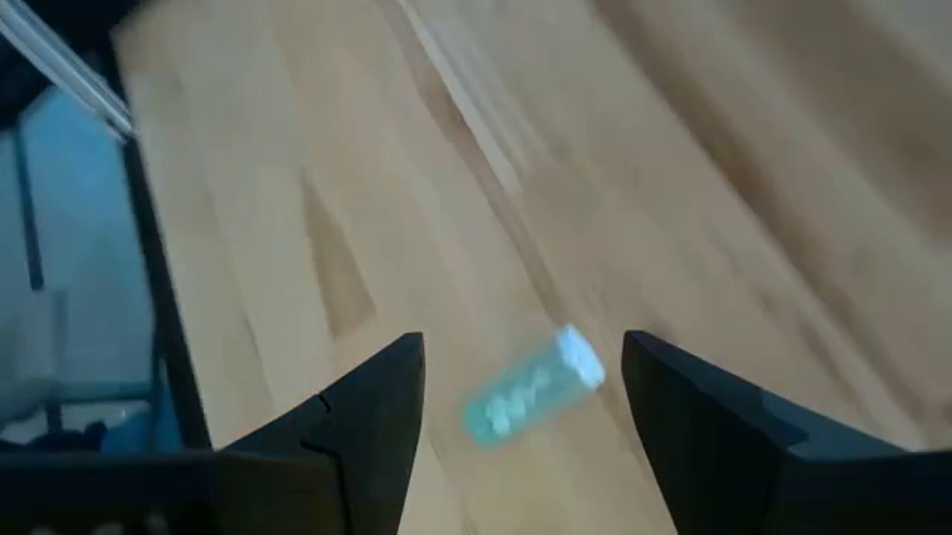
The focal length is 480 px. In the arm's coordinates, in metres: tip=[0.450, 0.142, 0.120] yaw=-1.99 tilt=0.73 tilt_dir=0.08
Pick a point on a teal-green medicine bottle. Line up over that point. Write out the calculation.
Teal-green medicine bottle: pixel (551, 379)
Where the gripper would land: (615, 375)
Offset right in the picture ≈ -0.023 m
Offset up in the picture ≈ -0.002 m
Picture right, in the arm's axes = (cos(yaw), sin(yaw)) = (cos(-1.99), sin(-1.99)) = (-0.407, -0.913)
Picture up, in the arm's axes = (-sin(yaw), cos(yaw)) = (0.913, -0.407)
Move = offset right * picture right + offset up * picture up = -0.023 * (-0.407, -0.913) + (-0.002) * (0.913, -0.407) = (0.008, 0.022) m
Goal = tip + move = (0.450, 0.142) + (0.008, 0.022) = (0.458, 0.164) m
Length of the move = sqrt(0.008^2 + 0.022^2) = 0.023 m
Lined up already (within 0.02 m)? 0.023 >= 0.02, so no
